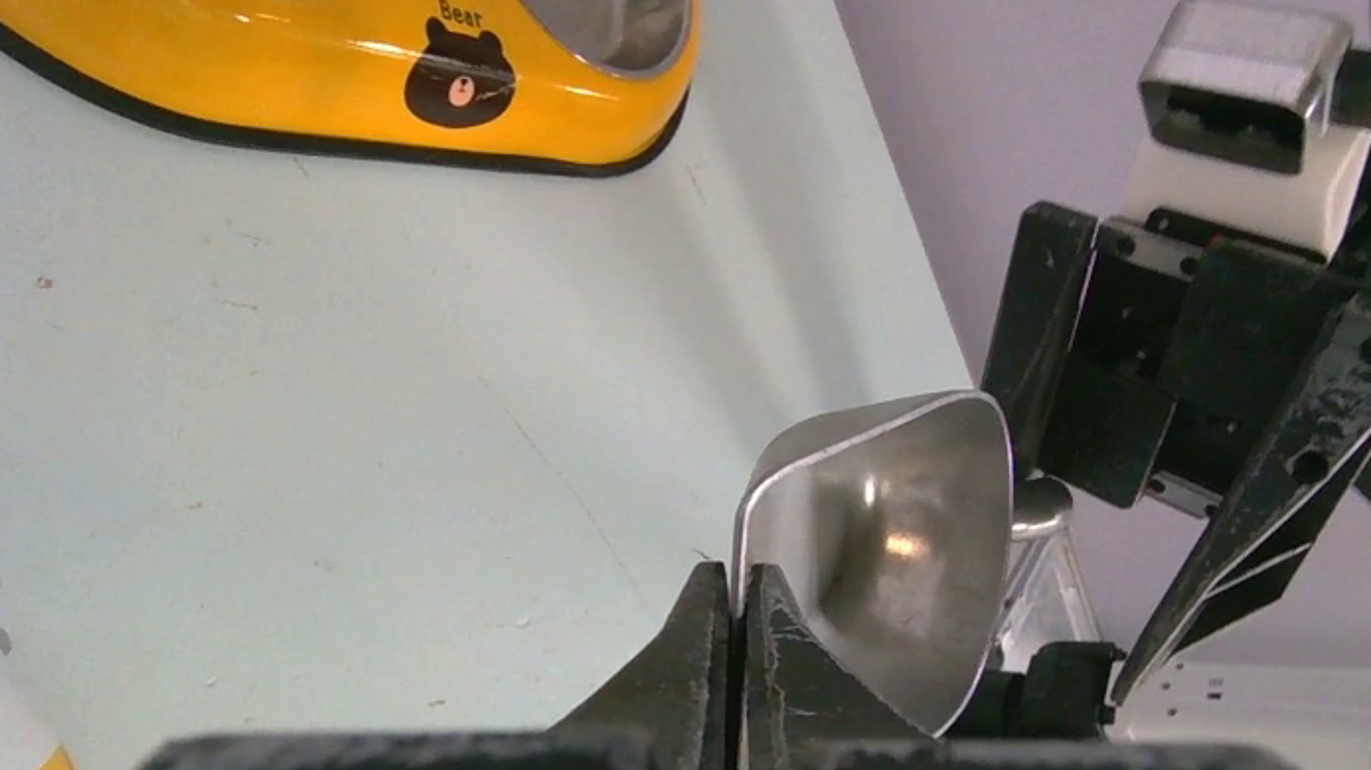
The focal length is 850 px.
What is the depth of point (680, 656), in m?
0.097
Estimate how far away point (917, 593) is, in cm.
19.4
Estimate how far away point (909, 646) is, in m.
0.191
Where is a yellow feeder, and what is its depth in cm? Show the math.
Pixel: (484, 83)
Edge pixels: (64, 87), (686, 87)
Apparent span = 686 - 64 = 622 px
True span: about 28.2 cm
Depth = focal length * true span / apparent span = 850 * 28.2 / 622 = 38.5 cm
